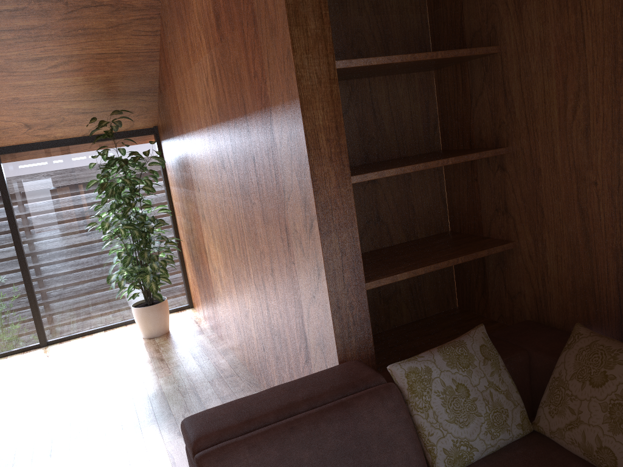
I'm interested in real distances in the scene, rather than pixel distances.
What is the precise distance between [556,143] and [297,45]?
955 millimetres

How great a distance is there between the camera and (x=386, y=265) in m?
2.09

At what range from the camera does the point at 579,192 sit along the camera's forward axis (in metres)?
1.84

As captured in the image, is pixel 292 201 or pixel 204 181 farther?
pixel 204 181

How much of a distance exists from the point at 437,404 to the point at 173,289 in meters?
3.43

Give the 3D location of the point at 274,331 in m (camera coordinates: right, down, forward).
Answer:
(-0.22, 0.45, 2.54)

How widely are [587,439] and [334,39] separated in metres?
1.67

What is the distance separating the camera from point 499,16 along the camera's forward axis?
78.5 inches

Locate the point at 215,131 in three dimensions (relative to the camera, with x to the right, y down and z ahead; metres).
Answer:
(-0.53, -0.54, 2.74)

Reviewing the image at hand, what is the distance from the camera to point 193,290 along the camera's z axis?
14.7ft

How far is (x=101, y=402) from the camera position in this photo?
3.09 m

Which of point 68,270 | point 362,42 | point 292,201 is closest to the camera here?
point 292,201

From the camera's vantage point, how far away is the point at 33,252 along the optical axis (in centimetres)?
414

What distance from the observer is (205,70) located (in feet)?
8.73

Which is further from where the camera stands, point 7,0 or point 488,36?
point 7,0

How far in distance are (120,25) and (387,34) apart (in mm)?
1888

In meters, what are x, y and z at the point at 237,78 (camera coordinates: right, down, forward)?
(-0.34, -0.66, 2.24)

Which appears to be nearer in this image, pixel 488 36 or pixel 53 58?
pixel 488 36

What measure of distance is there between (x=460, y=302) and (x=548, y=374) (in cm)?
79

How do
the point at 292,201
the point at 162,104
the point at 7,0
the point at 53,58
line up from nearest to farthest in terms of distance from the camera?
the point at 292,201
the point at 7,0
the point at 53,58
the point at 162,104

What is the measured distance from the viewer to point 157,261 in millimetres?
3860

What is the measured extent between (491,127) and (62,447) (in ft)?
8.16

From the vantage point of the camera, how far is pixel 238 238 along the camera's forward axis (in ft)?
9.12
